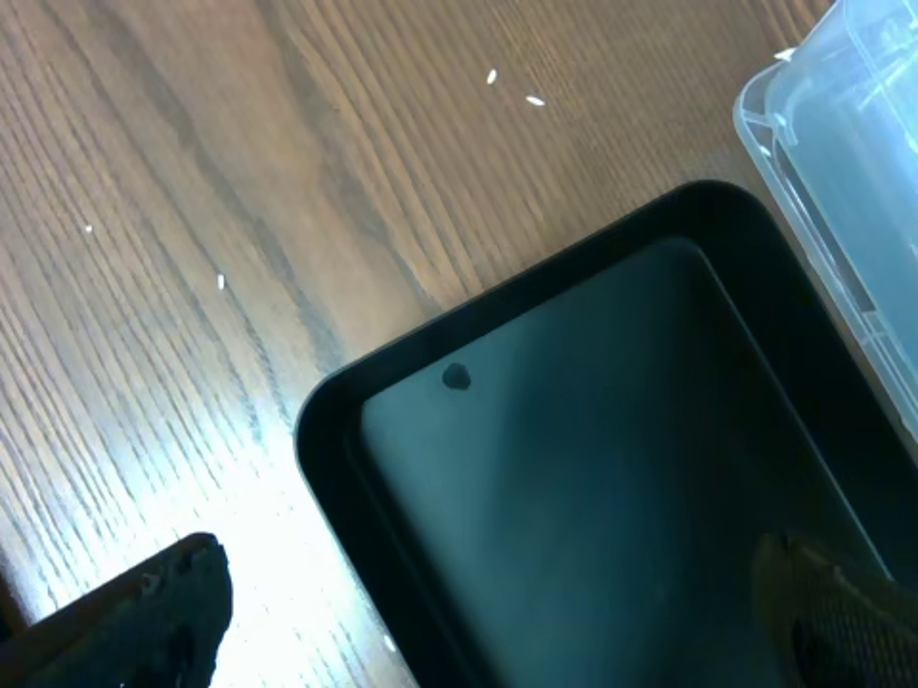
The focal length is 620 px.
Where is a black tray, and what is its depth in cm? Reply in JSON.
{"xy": [557, 455], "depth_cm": 25.2}
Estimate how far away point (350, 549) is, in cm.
21.7
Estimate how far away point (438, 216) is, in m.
0.26
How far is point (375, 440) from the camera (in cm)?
24.8
